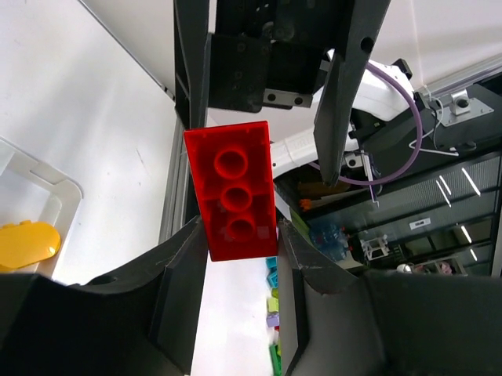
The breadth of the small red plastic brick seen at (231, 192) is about 3.2 cm.
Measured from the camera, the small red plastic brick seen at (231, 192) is 13.0 cm away.
